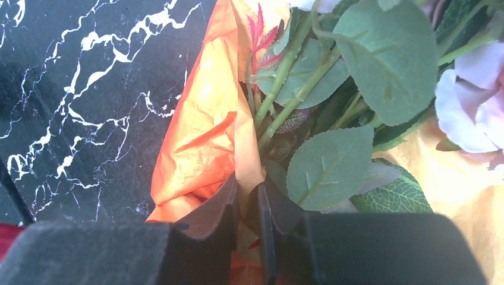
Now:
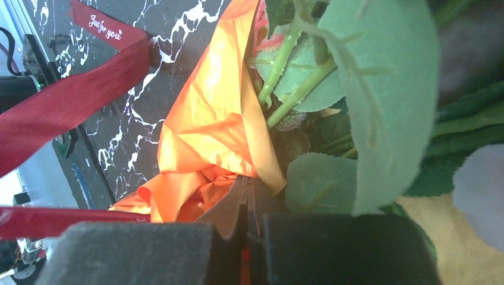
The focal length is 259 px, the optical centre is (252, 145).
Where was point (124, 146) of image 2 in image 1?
[53, 150]
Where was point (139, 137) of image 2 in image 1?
[78, 138]
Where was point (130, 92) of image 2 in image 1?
[68, 90]
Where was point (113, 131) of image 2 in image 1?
[36, 133]
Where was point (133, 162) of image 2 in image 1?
[65, 167]
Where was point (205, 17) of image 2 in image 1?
[170, 23]
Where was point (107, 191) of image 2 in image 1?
[17, 205]
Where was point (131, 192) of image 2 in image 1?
[58, 202]
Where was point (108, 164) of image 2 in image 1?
[24, 173]
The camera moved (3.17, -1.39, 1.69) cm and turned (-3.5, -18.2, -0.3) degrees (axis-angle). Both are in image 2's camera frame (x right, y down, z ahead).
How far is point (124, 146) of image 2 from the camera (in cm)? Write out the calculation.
Same point in image 1: (53, 150)
Lens distortion: small
Corrected for the turn = (53, 150) rotated by (3.5, 18.2, 0.3) degrees = (161, 134)
Disparity in x = 161 - 124 = 37 px
Pixels from centre = 161 - 252 = -91 px
Depth = (focal length * move right - pixels from centre * move ahead) / disparity = (259 * 3.17 - (-91) * 1.69) / 37 = (821.03 - (-153.79)) / 37 = 974.82 / 37 = 26.3 cm
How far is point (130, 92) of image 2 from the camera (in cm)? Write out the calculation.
Same point in image 1: (68, 90)
Lens distortion: small
Corrected for the turn = (68, 90) rotated by (3.5, 18.2, 0.3) degrees = (171, 82)
Disparity in x = 171 - 130 = 41 px
Pixels from centre = 171 - 252 = -81 px
Depth = (focal length * move right - pixels from centre * move ahead) / disparity = (259 * 3.17 - (-81) * 1.69) / 41 = (821.03 - (-136.89)) / 41 = 957.92 / 41 = 23.4 cm
